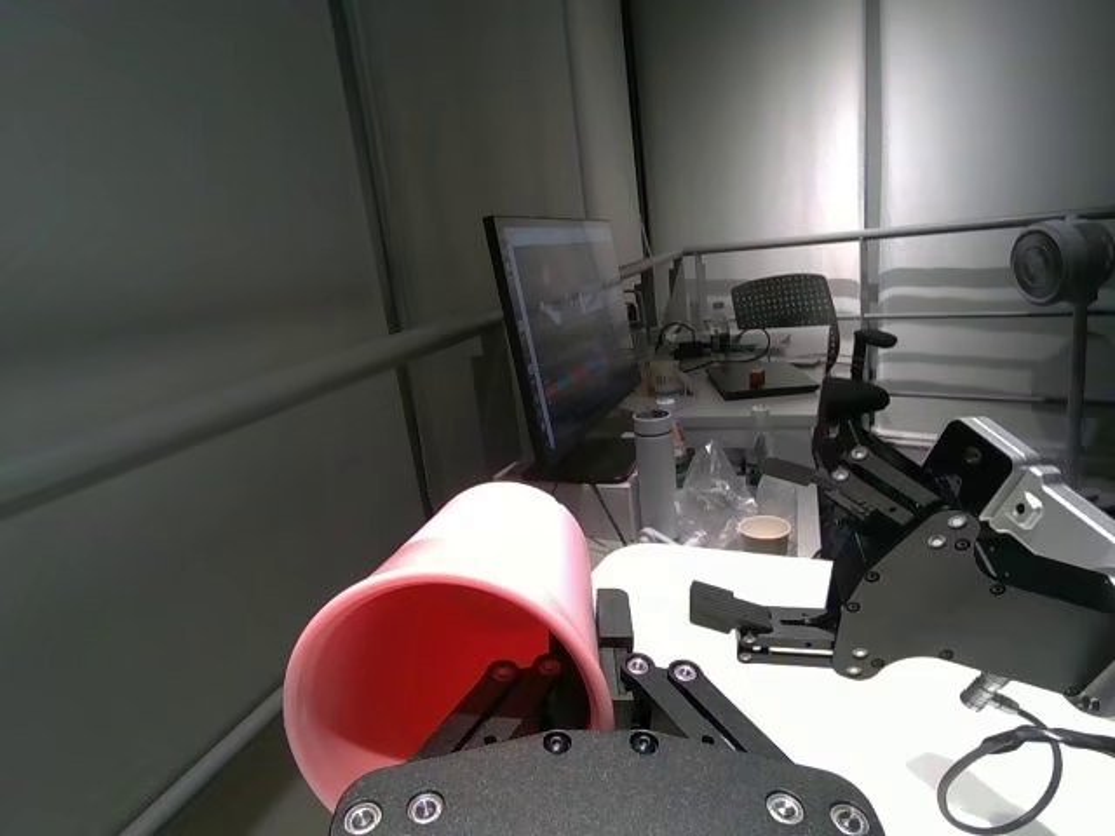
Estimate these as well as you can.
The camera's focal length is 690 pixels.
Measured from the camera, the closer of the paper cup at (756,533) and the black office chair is the paper cup.
